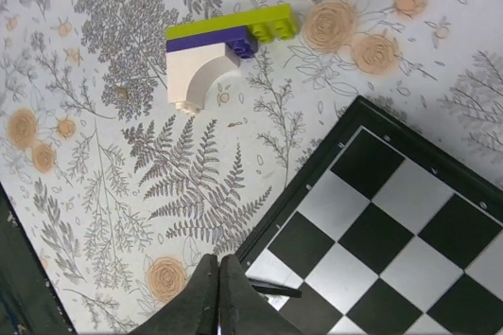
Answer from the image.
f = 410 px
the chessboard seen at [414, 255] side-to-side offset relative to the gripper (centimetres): 12.5 right
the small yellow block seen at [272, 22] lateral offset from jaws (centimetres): 3.6 right
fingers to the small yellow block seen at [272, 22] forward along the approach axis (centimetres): 20.2
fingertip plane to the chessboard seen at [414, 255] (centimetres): 6.6
